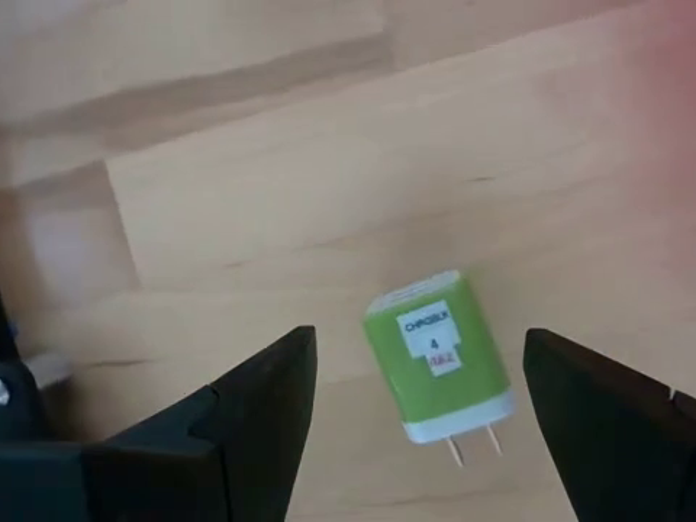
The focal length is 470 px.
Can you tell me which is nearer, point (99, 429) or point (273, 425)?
point (273, 425)

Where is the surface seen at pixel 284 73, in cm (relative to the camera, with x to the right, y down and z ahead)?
(-2.0, -6.0, 15.1)

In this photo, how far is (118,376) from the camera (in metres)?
0.174

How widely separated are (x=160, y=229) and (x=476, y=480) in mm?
139

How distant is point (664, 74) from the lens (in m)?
0.133

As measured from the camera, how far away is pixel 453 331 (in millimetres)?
119

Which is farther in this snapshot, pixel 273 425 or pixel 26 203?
pixel 26 203

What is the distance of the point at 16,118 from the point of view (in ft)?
0.552

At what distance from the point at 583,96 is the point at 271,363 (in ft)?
0.394

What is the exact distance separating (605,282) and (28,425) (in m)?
0.186

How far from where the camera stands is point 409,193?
14.9 cm

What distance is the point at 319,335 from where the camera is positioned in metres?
0.160

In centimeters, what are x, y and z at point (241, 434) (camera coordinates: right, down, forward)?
(-1.5, 2.4, 6.4)

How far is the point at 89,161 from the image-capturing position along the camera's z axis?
6.53 inches

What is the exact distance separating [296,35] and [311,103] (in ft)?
0.071

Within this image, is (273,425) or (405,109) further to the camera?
(405,109)

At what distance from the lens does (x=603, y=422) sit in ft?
0.237

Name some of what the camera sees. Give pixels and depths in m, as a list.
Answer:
- green charger (435, 355): 0.120 m
